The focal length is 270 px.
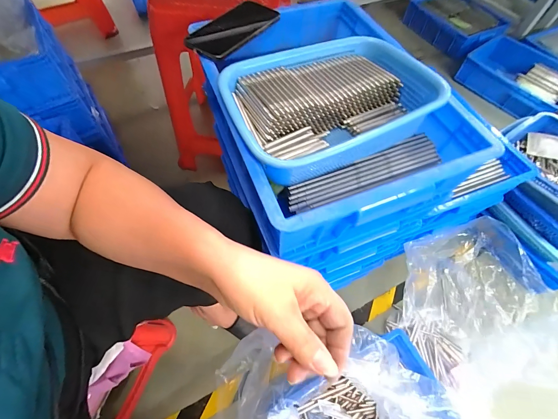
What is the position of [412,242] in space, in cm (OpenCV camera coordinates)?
(34.2, 8.6, 68.3)

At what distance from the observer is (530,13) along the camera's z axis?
4.009 feet

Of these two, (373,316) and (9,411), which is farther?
(373,316)

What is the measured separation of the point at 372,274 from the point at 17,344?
2.430ft

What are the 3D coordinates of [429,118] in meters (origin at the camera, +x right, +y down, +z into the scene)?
(0.214, -0.129, 0.379)

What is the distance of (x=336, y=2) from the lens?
1.589 feet

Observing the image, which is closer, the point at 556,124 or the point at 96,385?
the point at 96,385

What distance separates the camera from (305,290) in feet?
0.678

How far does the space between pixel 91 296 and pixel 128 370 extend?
0.708 feet

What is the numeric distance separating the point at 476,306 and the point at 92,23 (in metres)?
1.785

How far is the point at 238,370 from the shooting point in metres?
0.615

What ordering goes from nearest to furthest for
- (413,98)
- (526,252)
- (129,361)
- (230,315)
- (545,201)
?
(413,98), (129,361), (230,315), (545,201), (526,252)

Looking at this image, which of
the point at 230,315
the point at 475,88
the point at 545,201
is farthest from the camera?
the point at 475,88

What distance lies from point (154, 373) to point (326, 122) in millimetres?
658

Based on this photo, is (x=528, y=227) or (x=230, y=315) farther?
(x=528, y=227)

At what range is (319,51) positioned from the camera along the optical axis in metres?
0.436

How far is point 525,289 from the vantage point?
0.702 metres

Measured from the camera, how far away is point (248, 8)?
617 millimetres

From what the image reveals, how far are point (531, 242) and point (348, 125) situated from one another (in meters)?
0.652

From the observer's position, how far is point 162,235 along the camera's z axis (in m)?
0.231

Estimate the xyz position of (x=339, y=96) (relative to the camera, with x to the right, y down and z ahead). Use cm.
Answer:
(8.9, -16.6, 39.3)

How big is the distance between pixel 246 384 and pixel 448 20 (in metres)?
1.775

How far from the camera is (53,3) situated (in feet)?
3.687
